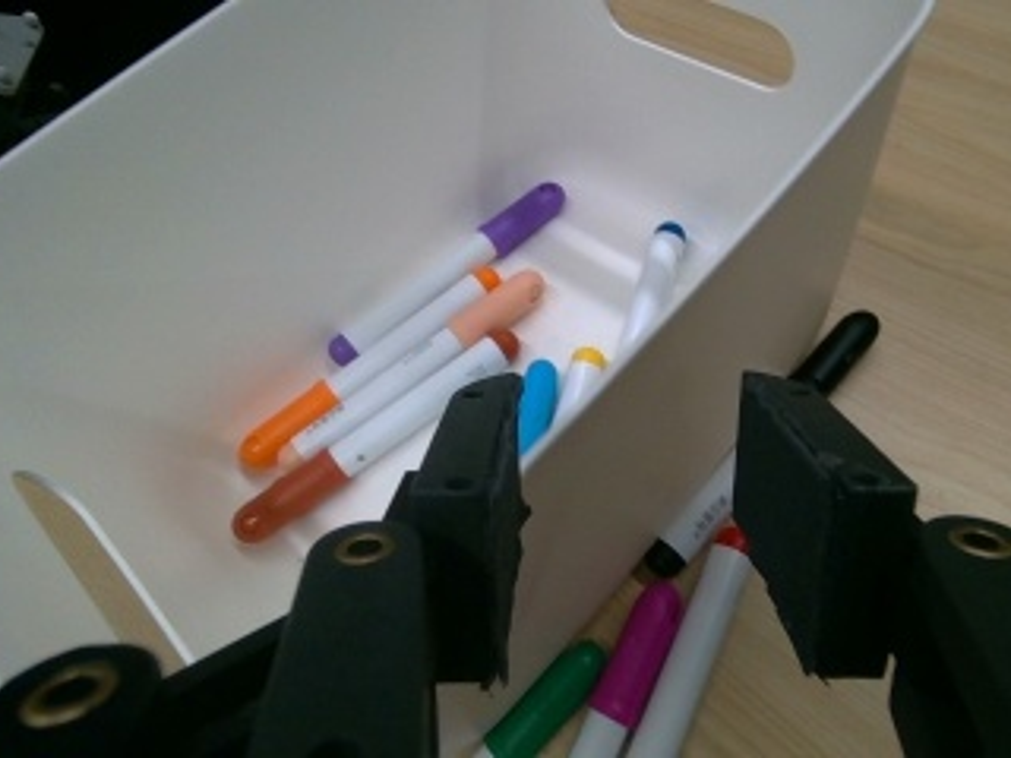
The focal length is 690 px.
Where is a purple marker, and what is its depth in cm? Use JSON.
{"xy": [529, 213], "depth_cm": 32.2}
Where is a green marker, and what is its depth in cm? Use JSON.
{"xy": [554, 696], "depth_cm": 22.1}
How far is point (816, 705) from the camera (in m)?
0.221
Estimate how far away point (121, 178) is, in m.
0.211
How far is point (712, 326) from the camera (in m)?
0.153
